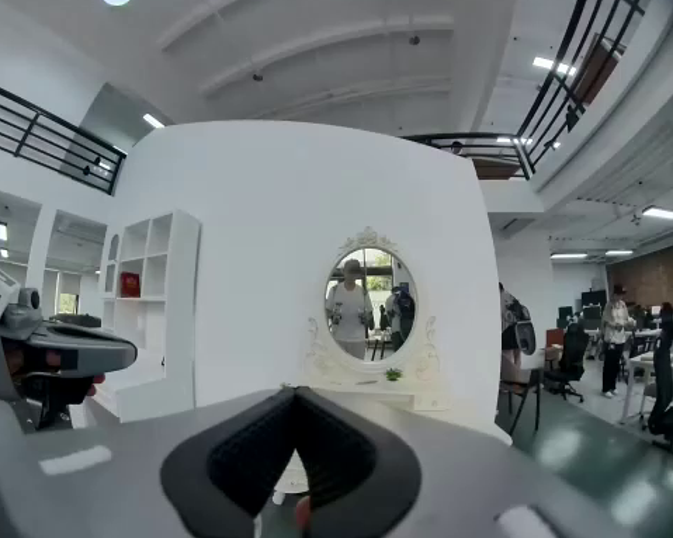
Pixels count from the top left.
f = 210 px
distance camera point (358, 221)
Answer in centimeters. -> approx. 117.4 cm
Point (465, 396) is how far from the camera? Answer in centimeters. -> approx. 89.1 cm
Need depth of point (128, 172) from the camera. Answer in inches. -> approx. 79.0 in
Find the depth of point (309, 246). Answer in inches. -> approx. 47.4 in
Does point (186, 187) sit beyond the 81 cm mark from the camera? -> yes
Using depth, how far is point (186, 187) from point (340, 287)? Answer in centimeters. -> approx. 167.0 cm
